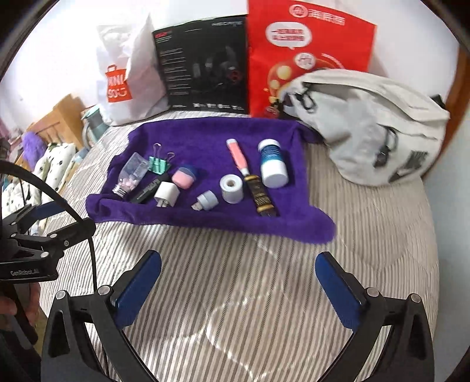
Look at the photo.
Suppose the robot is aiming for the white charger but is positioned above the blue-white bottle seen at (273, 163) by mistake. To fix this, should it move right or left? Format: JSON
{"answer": "left"}
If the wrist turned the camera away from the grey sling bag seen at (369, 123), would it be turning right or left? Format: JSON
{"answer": "left"}
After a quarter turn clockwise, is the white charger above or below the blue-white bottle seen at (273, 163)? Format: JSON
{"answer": "above"}
